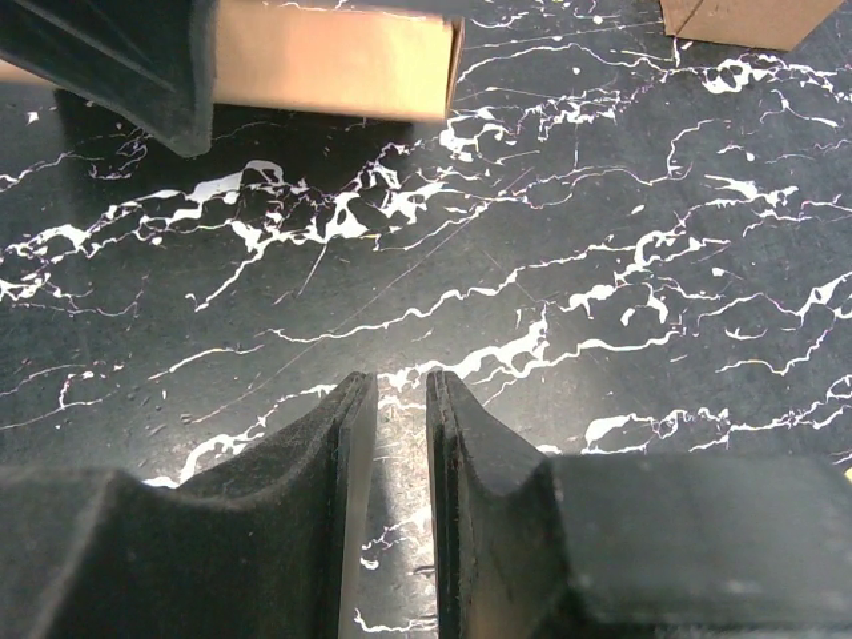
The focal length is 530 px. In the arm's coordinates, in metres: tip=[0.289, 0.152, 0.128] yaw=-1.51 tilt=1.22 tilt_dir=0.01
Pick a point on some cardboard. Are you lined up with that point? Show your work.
Cardboard: pixel (750, 23)
Spot straight below the gripper: (374, 434)
Error right in the picture ≈ 0.240 m
Error up in the picture ≈ 0.268 m
Picture right, in the arm's axes = (cos(yaw), sin(yaw)) = (cos(-1.51), sin(-1.51)) = (0.061, -0.998)
Picture up, in the arm's axes = (-sin(yaw), cos(yaw)) = (0.998, 0.061)
Move = error right × picture right + error up × picture up = 0.240 × (0.061, -0.998) + 0.268 × (0.998, 0.061) = (0.282, -0.223) m
Target = tip + move = (0.289, 0.152) + (0.282, -0.223) = (0.571, -0.071) m
Length of the move = √(0.282² + (-0.223)²) = 0.360 m
Lined up (within 0.02 m)? 0.360 ≥ 0.02, so no
